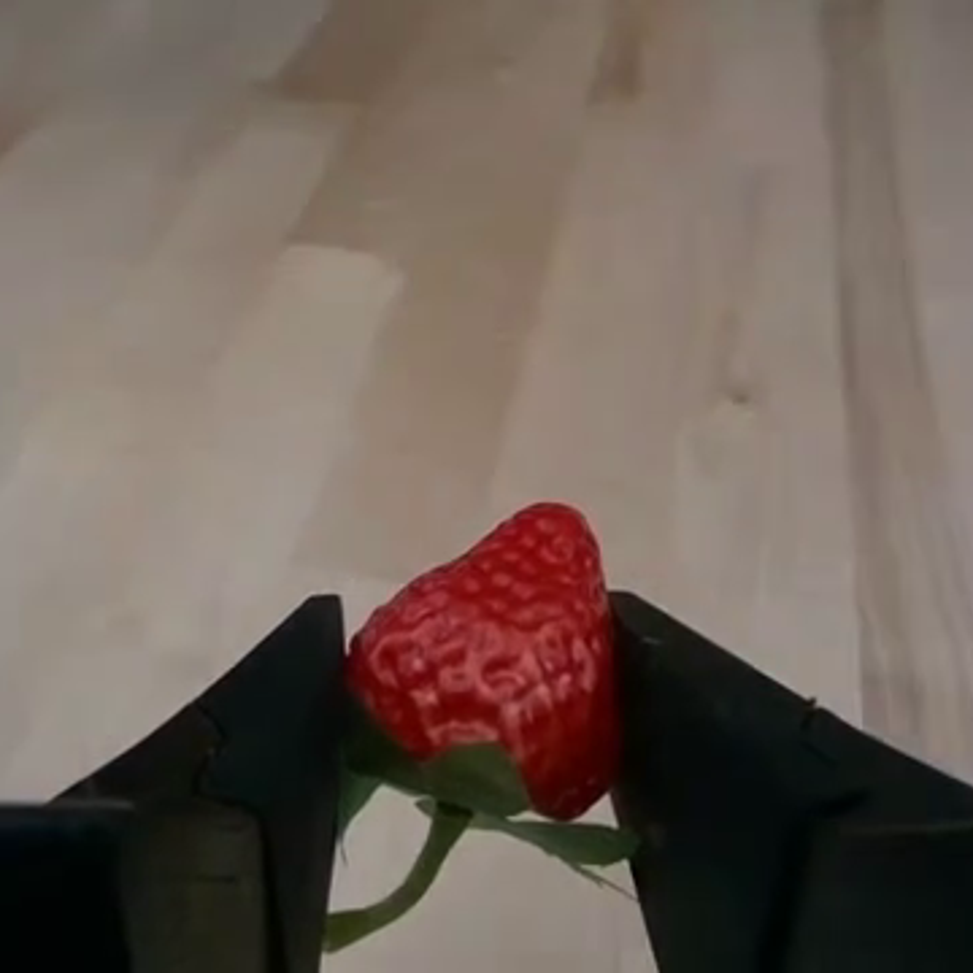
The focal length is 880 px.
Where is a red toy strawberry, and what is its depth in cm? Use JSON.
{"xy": [482, 671], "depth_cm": 7.5}
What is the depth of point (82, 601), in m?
0.224
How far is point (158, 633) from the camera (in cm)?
21.6
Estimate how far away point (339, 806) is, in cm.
9.3
